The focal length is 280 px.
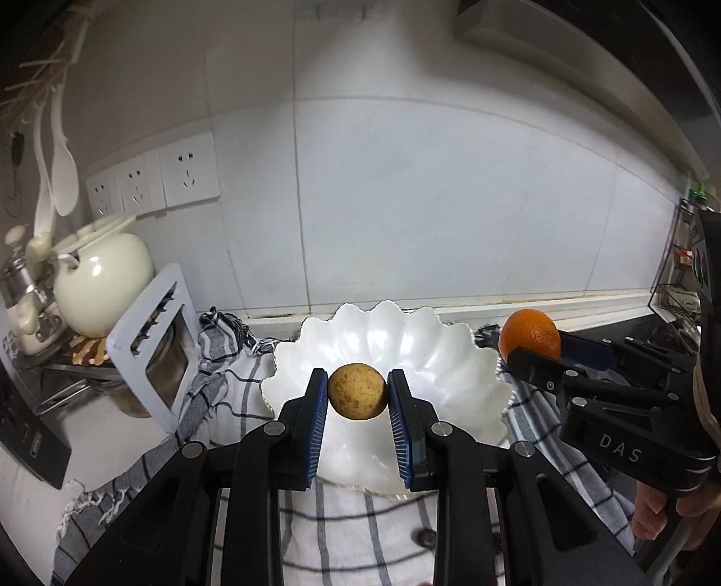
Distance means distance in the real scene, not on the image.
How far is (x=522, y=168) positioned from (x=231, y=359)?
1.704ft

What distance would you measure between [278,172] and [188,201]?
0.133m

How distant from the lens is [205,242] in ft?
1.144

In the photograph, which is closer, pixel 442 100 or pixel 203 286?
pixel 442 100

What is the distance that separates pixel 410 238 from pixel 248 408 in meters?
0.325

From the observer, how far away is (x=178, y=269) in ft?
1.085

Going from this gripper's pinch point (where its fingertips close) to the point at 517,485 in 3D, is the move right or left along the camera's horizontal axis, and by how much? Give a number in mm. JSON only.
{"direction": "right", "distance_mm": 43}

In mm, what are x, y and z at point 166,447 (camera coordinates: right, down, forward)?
(-229, 170, 242)

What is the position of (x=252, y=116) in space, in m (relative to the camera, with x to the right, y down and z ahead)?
(-0.128, -0.233, 0.263)

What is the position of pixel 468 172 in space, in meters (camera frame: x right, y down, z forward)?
(0.153, -0.184, 0.328)

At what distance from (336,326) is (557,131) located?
1.545ft

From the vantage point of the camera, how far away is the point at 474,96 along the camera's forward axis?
264 mm

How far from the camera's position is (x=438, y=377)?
1.198 feet

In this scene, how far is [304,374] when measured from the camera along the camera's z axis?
342 millimetres

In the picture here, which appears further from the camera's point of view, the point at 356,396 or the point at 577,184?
the point at 577,184

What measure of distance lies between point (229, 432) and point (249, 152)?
0.348 m

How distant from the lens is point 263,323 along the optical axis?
16.44 inches

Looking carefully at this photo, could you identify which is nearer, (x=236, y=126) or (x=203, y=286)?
(x=236, y=126)

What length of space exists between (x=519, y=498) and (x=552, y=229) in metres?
0.484

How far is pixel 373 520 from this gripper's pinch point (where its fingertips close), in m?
0.199

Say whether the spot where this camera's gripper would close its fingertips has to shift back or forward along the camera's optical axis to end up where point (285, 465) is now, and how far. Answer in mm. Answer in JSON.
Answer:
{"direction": "back", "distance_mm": 60}

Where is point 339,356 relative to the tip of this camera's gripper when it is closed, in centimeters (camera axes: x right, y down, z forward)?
(-2.5, 3.6, 25.1)

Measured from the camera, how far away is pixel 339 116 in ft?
0.914

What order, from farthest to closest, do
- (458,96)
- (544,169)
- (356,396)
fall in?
1. (544,169)
2. (458,96)
3. (356,396)

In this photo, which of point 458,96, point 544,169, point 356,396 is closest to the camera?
point 356,396

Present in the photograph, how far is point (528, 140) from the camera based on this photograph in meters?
0.297

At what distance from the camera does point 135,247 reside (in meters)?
0.261
